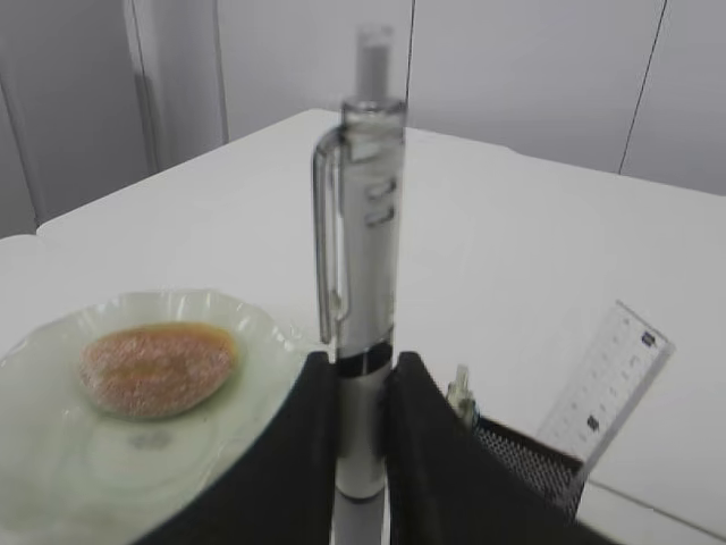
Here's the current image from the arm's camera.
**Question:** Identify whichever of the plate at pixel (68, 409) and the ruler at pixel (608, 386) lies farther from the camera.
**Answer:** The plate.

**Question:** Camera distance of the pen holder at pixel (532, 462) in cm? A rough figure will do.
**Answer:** 29 cm.

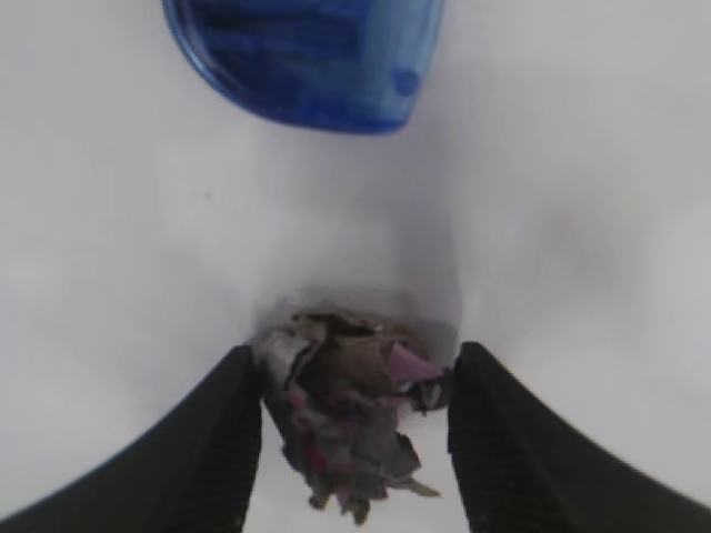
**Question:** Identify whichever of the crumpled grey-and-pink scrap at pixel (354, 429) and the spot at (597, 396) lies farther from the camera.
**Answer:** The spot at (597, 396).

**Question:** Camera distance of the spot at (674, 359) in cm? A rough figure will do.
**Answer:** 13 cm.

